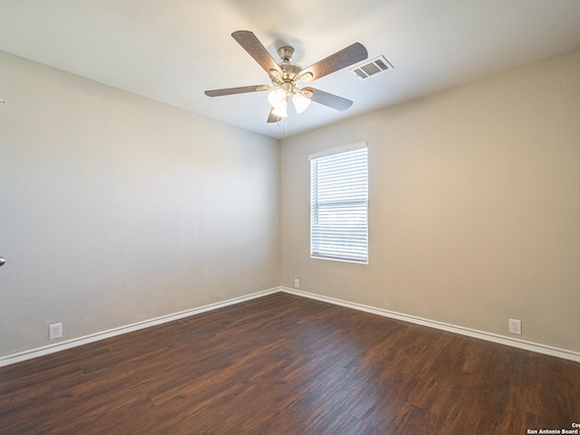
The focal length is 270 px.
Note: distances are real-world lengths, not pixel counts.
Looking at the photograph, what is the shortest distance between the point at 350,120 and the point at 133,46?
2.64 meters

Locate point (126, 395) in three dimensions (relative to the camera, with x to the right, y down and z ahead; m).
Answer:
(-1.12, 1.23, 1.88)

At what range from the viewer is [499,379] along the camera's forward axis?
2.05m

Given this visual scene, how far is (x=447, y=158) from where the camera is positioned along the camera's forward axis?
2.97 metres

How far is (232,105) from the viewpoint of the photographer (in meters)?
3.32

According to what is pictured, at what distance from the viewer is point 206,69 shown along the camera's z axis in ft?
8.37

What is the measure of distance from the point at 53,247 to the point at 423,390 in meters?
3.32

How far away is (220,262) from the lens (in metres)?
3.85

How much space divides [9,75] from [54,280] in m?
1.80

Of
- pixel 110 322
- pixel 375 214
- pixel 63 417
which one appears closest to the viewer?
pixel 63 417

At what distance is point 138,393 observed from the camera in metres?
1.90

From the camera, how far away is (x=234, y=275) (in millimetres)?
4019

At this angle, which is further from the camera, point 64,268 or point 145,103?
point 145,103

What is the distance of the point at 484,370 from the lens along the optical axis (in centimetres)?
218

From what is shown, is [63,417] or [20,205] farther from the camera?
[20,205]

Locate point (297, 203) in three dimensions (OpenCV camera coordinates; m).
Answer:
(0.12, -0.23, 4.49)

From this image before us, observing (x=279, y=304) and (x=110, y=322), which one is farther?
(x=279, y=304)

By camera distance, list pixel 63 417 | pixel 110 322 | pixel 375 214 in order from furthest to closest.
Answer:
pixel 375 214 → pixel 110 322 → pixel 63 417

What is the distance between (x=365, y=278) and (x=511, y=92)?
2.51 m

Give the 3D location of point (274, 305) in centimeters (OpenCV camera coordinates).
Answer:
(-22, 125, 390)

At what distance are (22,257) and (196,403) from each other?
2.00 metres

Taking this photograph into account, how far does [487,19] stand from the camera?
6.39ft

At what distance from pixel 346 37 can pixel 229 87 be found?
1282mm
